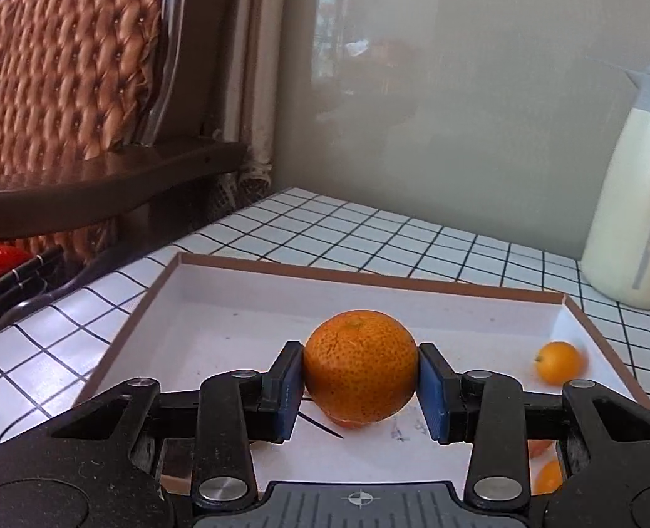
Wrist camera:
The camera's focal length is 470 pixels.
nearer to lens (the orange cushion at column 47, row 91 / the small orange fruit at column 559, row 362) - the small orange fruit
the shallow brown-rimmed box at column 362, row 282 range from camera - 371 mm
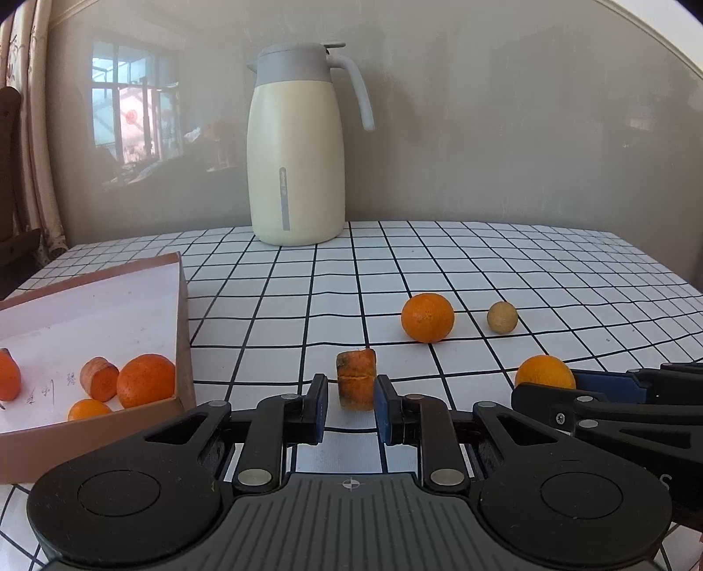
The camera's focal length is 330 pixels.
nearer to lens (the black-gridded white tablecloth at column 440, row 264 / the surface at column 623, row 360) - the surface at column 623, row 360
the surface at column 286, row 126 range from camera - 347 mm
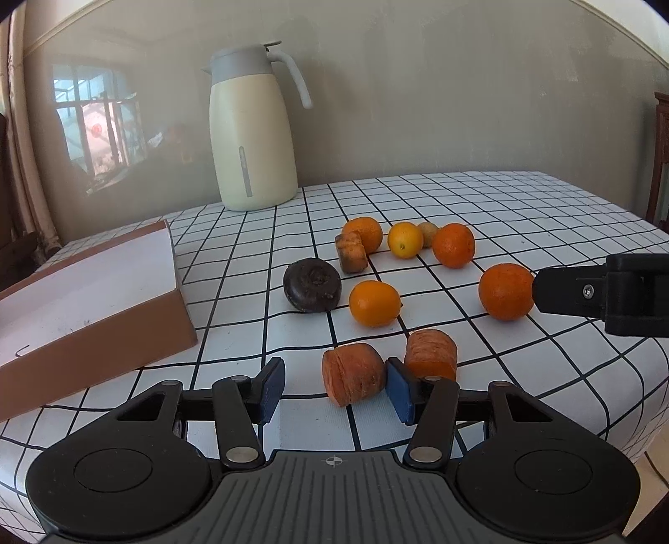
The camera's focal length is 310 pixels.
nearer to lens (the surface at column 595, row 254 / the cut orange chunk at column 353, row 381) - the cut orange chunk at column 353, row 381
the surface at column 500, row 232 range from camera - 322 mm
